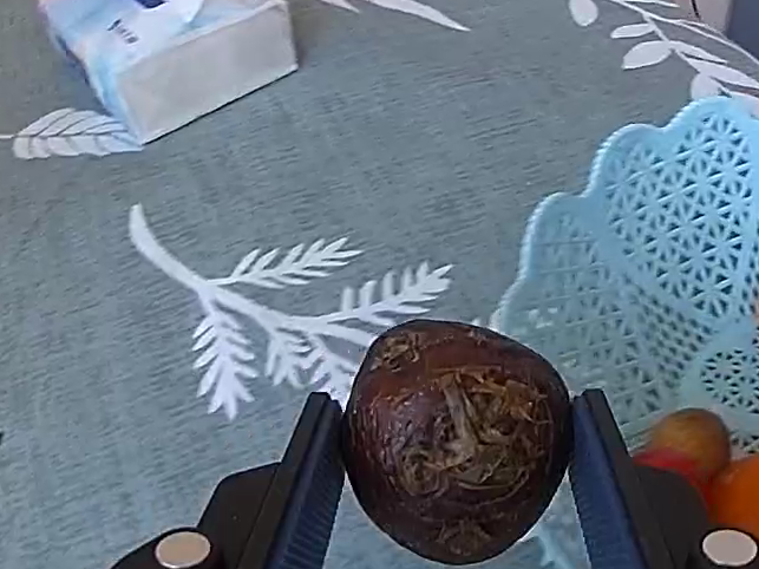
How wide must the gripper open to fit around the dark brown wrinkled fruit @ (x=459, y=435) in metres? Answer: 0.036
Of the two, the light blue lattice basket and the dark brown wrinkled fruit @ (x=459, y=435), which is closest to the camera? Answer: dark brown wrinkled fruit
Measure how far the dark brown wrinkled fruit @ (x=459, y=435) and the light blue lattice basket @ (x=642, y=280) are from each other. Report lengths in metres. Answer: 0.141
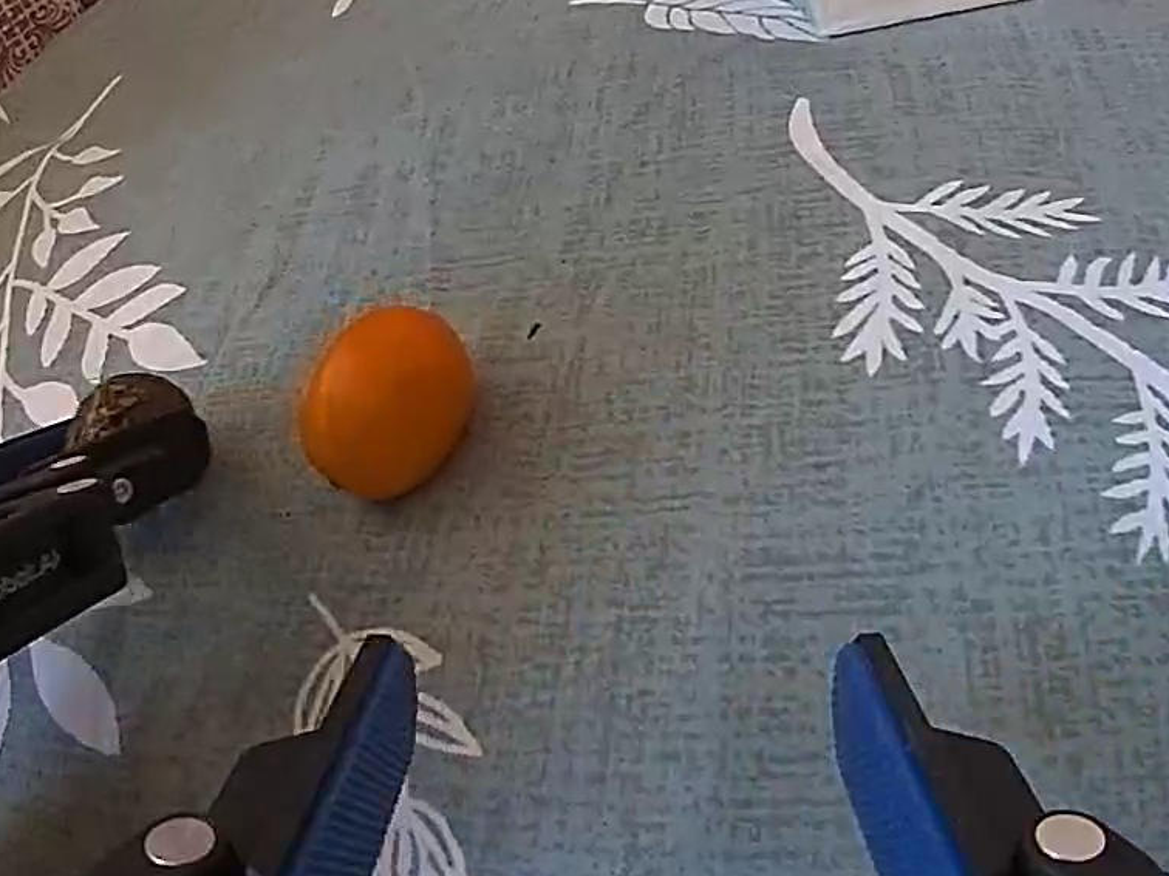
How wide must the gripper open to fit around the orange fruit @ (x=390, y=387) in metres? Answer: 0.035
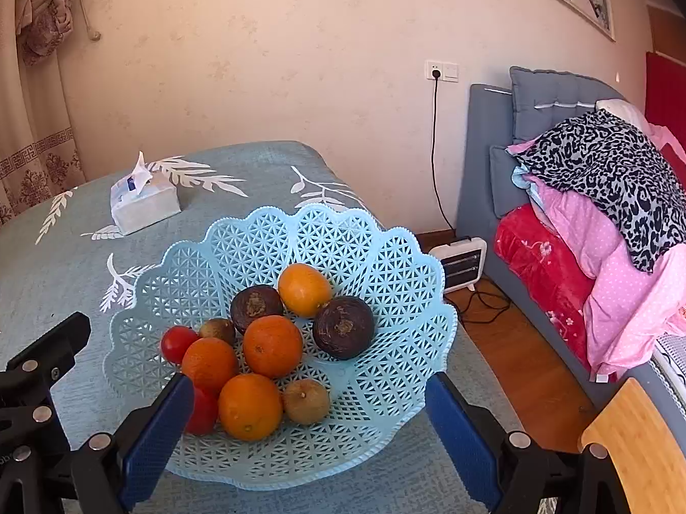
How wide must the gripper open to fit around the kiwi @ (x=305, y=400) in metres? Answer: 0.025
